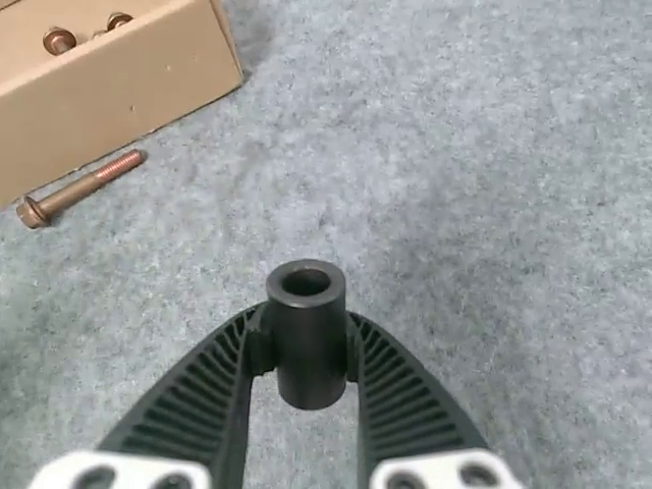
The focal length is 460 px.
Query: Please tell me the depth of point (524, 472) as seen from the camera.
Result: 198 millimetres
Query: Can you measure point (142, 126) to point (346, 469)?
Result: 229 millimetres
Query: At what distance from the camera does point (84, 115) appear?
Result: 261 millimetres
